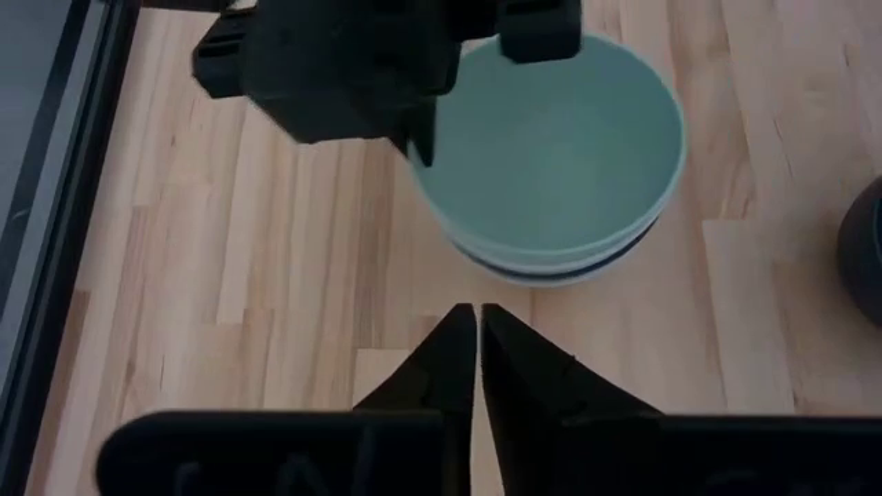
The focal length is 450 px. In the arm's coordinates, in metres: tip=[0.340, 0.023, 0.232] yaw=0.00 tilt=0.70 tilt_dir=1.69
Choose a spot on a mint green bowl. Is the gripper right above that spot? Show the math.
Mint green bowl: pixel (551, 145)
Spot straight below the gripper: (490, 384)
Gap right in the image: about 0.045 m
Gap up in the image: about 0.144 m
Image right, in the arm's axes = (cos(yaw), sin(yaw)) = (cos(0.00), sin(0.00)) = (1.000, 0.000)
Image up, in the arm's axes = (-sin(yaw), cos(yaw)) = (0.000, 1.000)
Move = gap right * image right + gap up * image up = 0.045 * (1.000, 0.000) + 0.144 * (0.000, 1.000) = (0.045, 0.144) m
New position = tip + move = (0.340, 0.023) + (0.045, 0.144) = (0.385, 0.167) m
Distance to move = sqrt(0.045^2 + 0.144^2) = 0.151 m
Lined up (within 0.02 m)? 0.151 >= 0.02, so no
